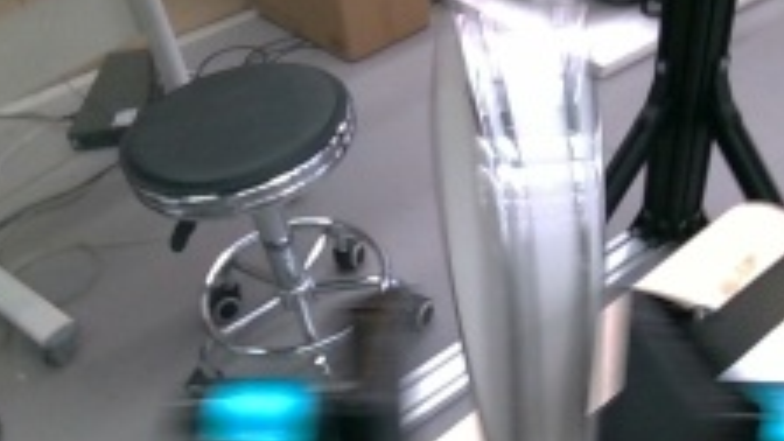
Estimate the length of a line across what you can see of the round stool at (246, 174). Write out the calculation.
Physical size ~ 44.1 cm
Opposite edges: (221, 72), (293, 356)
Size in the image = sqrt((293 - 221)**2 + (356 - 72)**2) = 293 px
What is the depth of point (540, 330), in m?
0.09
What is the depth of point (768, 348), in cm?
42.3
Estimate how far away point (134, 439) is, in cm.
120.9
